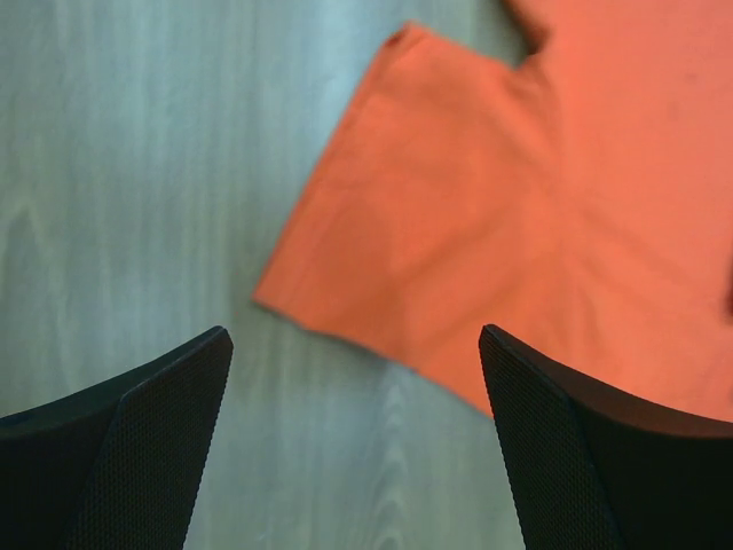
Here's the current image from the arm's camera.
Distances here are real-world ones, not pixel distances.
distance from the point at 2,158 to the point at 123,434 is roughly 16.0 centimetres
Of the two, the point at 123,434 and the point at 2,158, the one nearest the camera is the point at 123,434.
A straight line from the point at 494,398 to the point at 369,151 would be 13.0 centimetres long.
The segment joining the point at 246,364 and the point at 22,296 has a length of 9.7 centimetres.
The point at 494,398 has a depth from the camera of 13.4 centimetres.
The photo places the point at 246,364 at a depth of 21.2 centimetres.
